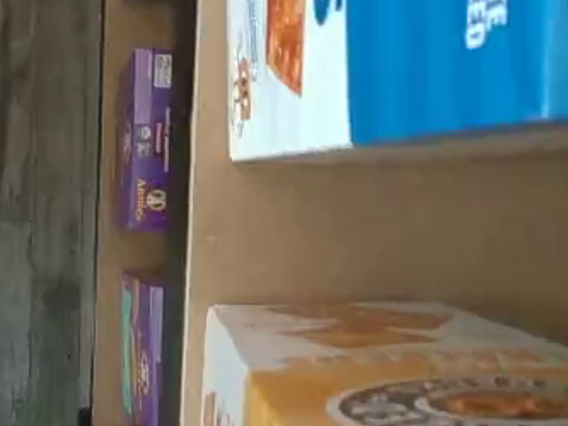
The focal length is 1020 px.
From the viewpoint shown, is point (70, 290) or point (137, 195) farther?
point (70, 290)

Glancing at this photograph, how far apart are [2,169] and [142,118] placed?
0.295 metres

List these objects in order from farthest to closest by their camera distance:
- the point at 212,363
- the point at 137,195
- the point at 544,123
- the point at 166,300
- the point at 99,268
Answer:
the point at 99,268, the point at 137,195, the point at 166,300, the point at 212,363, the point at 544,123

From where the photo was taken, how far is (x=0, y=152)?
0.998 metres

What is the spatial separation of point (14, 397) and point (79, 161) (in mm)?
241

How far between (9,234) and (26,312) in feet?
0.259

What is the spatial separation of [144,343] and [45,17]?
1.262ft

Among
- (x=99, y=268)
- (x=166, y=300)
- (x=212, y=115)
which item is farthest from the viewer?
(x=99, y=268)

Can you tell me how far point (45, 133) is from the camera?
1.007 meters

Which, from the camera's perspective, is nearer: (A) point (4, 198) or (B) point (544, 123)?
(B) point (544, 123)

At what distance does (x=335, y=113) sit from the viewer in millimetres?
203

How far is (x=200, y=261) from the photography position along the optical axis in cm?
32.0

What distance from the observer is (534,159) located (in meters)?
0.342

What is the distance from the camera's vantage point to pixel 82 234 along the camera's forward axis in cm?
101.7

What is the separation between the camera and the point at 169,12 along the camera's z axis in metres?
0.958

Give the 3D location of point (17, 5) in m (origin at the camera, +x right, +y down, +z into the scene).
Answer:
(-0.261, -0.203, 1.000)

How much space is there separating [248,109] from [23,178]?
0.754 metres

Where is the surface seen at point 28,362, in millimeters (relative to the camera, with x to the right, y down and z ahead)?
(-252, 147, 1006)

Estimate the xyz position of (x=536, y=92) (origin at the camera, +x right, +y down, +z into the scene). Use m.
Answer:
(0.029, -0.014, 0.119)

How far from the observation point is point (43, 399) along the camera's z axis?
1.010 metres

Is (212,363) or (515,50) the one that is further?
(212,363)

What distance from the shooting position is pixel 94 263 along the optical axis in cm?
98.2

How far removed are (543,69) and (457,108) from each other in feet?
0.082
